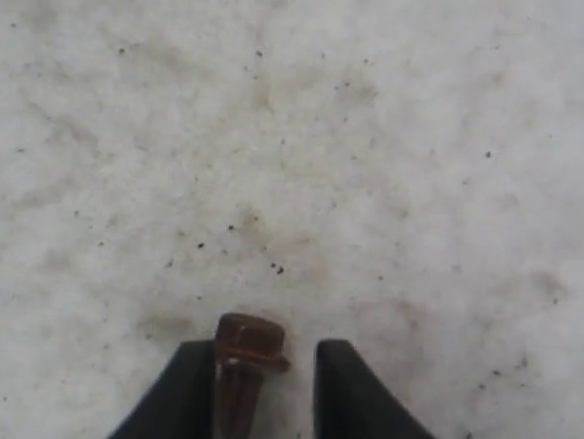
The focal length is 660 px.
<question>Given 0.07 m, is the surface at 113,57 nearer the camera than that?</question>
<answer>No</answer>
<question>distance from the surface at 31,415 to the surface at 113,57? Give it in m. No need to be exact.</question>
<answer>0.09 m</answer>
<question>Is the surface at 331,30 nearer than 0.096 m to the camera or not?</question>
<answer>No</answer>
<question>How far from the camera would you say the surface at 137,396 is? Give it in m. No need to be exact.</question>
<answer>0.15 m</answer>
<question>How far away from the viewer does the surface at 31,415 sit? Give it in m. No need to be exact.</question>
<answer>0.15 m</answer>
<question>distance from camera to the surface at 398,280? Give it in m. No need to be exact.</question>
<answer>0.16 m</answer>
